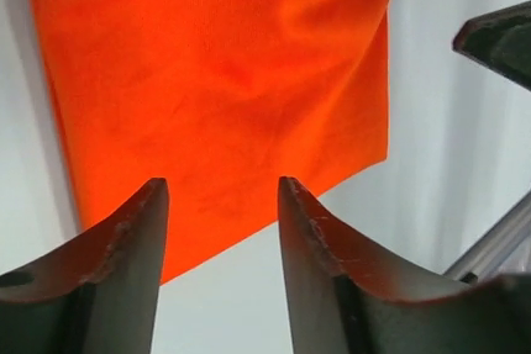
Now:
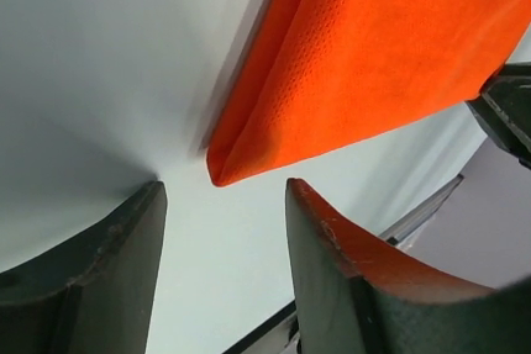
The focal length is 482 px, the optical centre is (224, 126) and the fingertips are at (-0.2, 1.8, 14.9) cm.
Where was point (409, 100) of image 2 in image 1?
[250, 212]
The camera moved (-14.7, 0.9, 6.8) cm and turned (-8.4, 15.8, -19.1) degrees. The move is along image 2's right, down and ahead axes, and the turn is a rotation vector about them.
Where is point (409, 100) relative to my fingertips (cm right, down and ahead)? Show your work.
Match in image 1: (250, 212)
Lens distortion: small
Without the rotation = (250, 212) rotated by (8.4, -15.8, 19.1) degrees = (100, 124)
Disparity in x = 100 - 409 = -309 px
Pixels from centre = 100 - 224 = -124 px
Depth = (focal length × move right - pixels from centre × move ahead) / disparity = (482 × (-14.7) - (-124) × 6.8) / (-309) = (-7085.4 - (-843.2)) / (-309) = -6242.2 / (-309) = 20.2 cm
Right of the camera = (x - centre x) × depth / focal length = (409 - 224) × 20.2 / 482 = 7.8 cm
Down from the camera = (y - centre y) × depth / focal length = (100 - 126) × 20.2 / 482 = -1.1 cm
Offset = (right, down, depth) - fingertips = (7.8, -1.1, 20.2) - (-0.2, 1.8, 14.9) = (8.0, -2.9, 5.3) cm
Is that point where the fingertips would close? no
